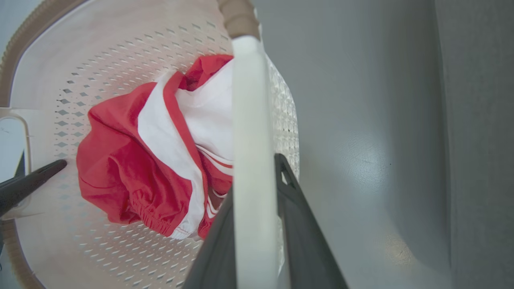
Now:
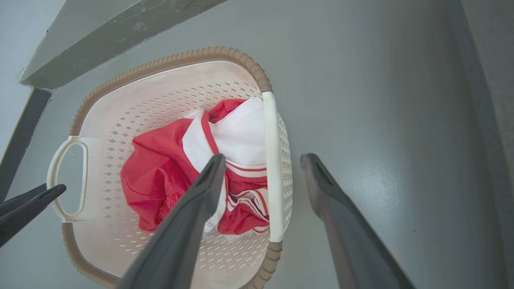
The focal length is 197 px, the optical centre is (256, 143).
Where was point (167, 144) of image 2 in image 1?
[122, 122]
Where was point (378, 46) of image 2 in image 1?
out of view
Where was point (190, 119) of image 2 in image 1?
[153, 86]
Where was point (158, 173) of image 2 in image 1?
[112, 162]
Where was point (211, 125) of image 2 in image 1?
[182, 96]
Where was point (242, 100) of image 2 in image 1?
[228, 57]
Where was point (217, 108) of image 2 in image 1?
[195, 68]
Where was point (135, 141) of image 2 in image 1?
[91, 113]
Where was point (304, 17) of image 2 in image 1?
out of view
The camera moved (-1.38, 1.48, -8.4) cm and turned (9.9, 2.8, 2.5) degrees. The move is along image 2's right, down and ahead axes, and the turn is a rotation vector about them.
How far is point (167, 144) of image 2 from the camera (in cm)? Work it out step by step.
In image 1: (122, 122)
Lens distortion: small
Corrected for the turn = (122, 122) rotated by (-9.9, -2.8, -2.5) degrees = (107, 162)
Parallax in x = 107 − 167 = -60 px
Pixels from centre = 107 − 256 = -149 px
Depth = (focal length × move right − pixels from centre × move ahead) ÷ parallax = (197 × (-1.38) − (-149) × (-8.4)) ÷ (-60) = (-271.86 − 1251.6) ÷ (-60) = -1523.46 ÷ (-60) = 25.4 cm
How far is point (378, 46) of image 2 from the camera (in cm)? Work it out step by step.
In image 1: out of view, so can't triangulate
Depth ≈ 25.1 cm
